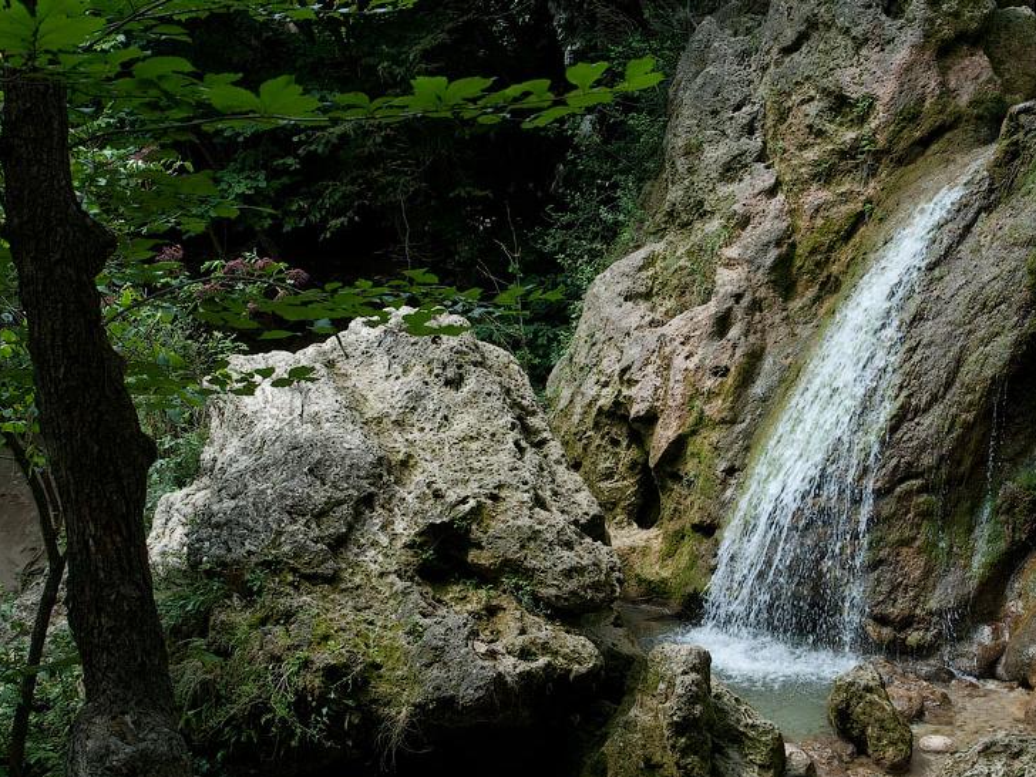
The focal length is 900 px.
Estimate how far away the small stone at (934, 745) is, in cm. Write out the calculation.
Endpoints: (917, 743), (956, 744)
True span ≈ 18.4 cm
Apparent span = √((956 - 917)² + (744 - 743)²) = 39 px
Distance = focal length × true span / apparent span = 900 × 18.4 / 39 = 424.6 cm
